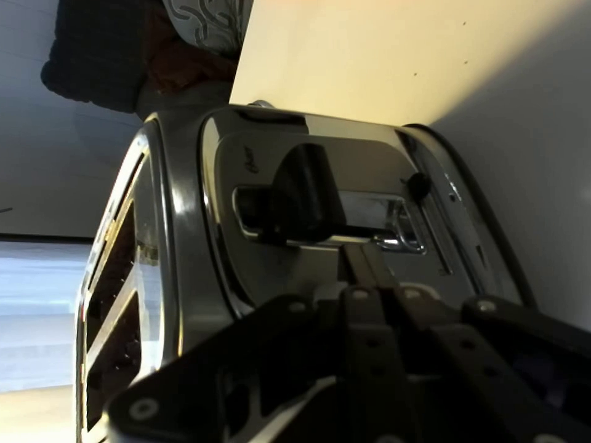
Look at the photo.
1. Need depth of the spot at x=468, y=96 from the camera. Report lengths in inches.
About 11.3 inches
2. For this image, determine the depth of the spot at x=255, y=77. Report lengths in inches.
About 22.1 inches
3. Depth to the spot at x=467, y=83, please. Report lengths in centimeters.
About 28.8 centimeters
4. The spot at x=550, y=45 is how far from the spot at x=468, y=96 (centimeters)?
About 5.2 centimeters
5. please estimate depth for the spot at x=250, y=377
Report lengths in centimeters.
About 10.0 centimeters
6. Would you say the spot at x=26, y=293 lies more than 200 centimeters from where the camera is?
No
